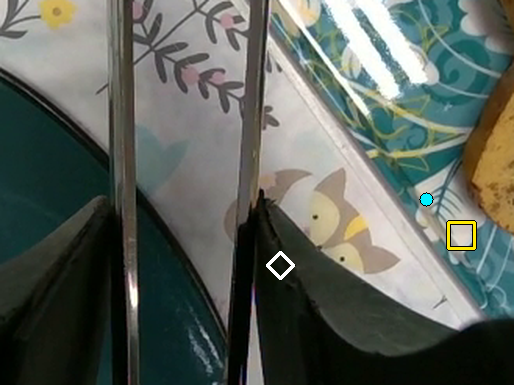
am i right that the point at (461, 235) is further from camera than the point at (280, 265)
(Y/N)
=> Y
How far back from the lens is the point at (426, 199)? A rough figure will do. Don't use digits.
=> Twenty-six centimetres
